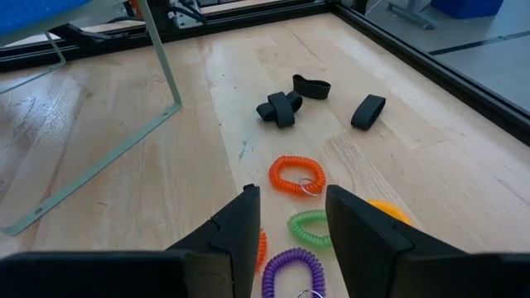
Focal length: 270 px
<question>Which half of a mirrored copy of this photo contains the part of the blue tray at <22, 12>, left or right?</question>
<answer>right</answer>
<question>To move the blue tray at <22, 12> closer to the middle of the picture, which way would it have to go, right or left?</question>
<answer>right</answer>
